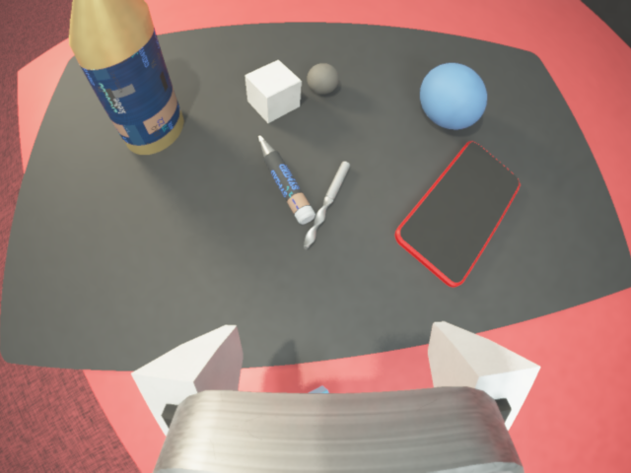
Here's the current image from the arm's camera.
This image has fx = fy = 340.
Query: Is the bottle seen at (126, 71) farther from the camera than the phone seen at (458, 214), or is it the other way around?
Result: the phone
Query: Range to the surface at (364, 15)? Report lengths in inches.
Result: 15.1 in
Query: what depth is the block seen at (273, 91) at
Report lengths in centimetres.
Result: 27.1 cm
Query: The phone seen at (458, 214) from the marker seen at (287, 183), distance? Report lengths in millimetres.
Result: 148 mm
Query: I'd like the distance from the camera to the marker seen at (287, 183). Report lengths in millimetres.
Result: 265 mm
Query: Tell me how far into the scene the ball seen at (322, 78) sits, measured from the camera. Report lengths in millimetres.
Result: 294 mm
